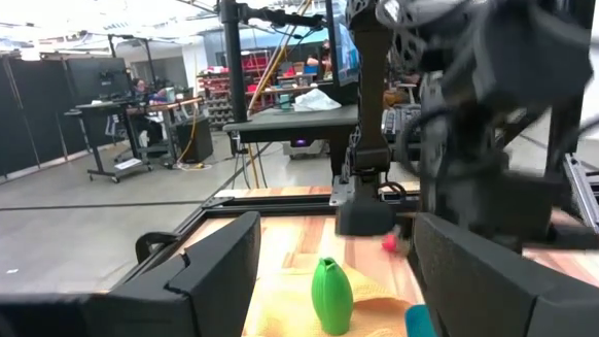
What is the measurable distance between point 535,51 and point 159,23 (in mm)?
5703

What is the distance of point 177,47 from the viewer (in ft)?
16.854

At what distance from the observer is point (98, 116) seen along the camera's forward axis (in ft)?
14.839

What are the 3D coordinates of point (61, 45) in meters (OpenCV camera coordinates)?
(-3.525, -1.813, 4.980)

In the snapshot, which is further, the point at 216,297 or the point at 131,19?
the point at 131,19

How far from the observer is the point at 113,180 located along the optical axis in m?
4.501

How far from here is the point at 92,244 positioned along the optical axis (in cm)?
274.4

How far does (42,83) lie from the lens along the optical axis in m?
4.752

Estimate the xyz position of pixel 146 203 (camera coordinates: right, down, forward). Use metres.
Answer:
(-1.599, 0.368, 3.524)

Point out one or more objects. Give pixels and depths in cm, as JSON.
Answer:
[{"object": "lime green produce", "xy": [330, 295], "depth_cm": 38.1}]

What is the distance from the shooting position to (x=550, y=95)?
0.170m

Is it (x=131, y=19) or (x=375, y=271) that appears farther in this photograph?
(x=131, y=19)

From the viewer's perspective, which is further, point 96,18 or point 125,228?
point 96,18

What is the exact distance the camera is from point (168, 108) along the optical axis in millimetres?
4491

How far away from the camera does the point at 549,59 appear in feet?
0.567

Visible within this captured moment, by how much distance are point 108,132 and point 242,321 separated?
5.269 metres

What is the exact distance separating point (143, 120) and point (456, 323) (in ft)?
17.130

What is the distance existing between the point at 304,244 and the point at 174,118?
14.804ft
